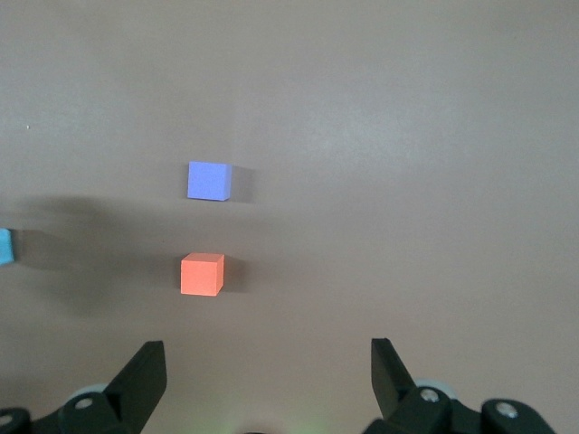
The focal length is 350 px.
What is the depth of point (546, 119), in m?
0.604
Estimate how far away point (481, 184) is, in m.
0.623
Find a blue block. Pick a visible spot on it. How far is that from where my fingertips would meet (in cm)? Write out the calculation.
Where the fingertips would meet: pixel (268, 345), depth ~ 16.4 cm
Blue block: pixel (210, 178), depth ~ 57.0 cm
Forward = object depth - fingertip depth = 57.0 - 16.4 = 40.6 cm
Right of the fingertips ~ -12.2 cm
Down from the fingertips ~ -12.5 cm
Total distance = sqrt(forward**2 + right**2 + down**2) = sqrt(40.6**2 + (-12.2)**2 + (-12.5)**2) = 44.2 cm
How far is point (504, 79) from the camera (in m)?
0.596
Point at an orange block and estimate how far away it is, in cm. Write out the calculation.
Location: (202, 268)
Opposite edges: (200, 295), (203, 254)
Apparent size = sqrt((203 - 200)**2 + (295 - 254)**2) = 41 px
Physical size ~ 7.3 cm
Depth = focal length * physical size / apparent size = 350 * 7.3 / 41 = 62.3 cm
